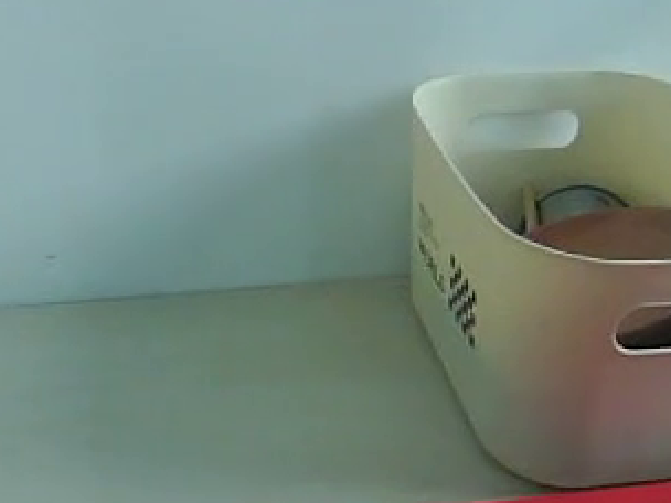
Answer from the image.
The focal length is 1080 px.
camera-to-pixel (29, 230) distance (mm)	658
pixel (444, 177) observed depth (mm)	570
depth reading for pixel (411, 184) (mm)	654
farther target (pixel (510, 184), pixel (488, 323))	pixel (510, 184)
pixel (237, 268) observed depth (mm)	701
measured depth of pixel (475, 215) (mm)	525
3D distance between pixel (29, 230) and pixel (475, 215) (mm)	285
